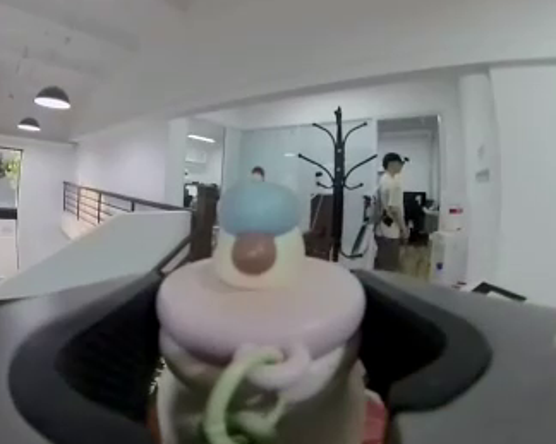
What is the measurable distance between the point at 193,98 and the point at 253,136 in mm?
2026

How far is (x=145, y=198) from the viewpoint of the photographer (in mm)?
3773

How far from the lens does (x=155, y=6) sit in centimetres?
237.1

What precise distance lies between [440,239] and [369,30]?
243.2cm

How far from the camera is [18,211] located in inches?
186.61

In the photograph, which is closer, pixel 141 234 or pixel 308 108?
pixel 141 234

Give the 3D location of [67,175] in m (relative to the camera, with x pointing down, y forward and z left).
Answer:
(-0.924, 5.482, 5.494)

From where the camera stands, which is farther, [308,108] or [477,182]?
[308,108]

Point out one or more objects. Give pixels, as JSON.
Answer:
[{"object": "drink container", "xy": [259, 402]}]

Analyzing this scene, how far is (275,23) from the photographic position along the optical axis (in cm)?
194.1

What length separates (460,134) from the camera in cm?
288.2

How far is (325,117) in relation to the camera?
3.795 m

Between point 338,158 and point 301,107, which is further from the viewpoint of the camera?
point 301,107

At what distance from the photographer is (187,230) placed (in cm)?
278.6

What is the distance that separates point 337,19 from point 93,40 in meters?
3.833

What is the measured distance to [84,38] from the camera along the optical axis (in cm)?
269.5

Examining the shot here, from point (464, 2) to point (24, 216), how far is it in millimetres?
8683

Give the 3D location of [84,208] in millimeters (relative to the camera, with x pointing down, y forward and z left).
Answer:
(-95, 4949, 4285)
